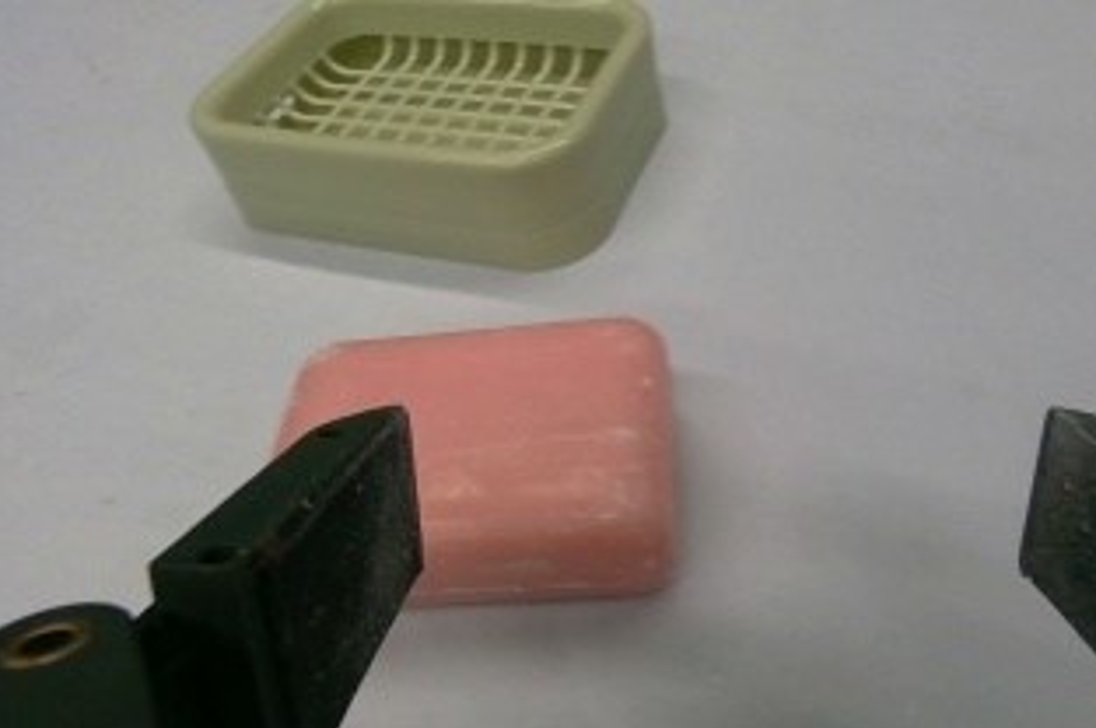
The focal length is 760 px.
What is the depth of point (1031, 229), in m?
0.197
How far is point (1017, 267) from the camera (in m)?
0.190
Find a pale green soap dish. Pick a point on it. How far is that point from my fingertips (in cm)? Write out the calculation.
Where the fingertips would meet: pixel (717, 463), depth ≈ 11.2 cm
Pale green soap dish: pixel (418, 159), depth ≈ 18.7 cm
Ahead = object depth − fingertip depth = 18.7 − 11.2 = 7.5 cm
Right of the fingertips ≈ -6.8 cm
Down from the fingertips ≈ -7.1 cm
Distance = √(ahead² + right² + down²) = √(7.5² + (-6.8)² + (-7.1)²) = 12.4 cm
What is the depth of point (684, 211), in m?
0.214
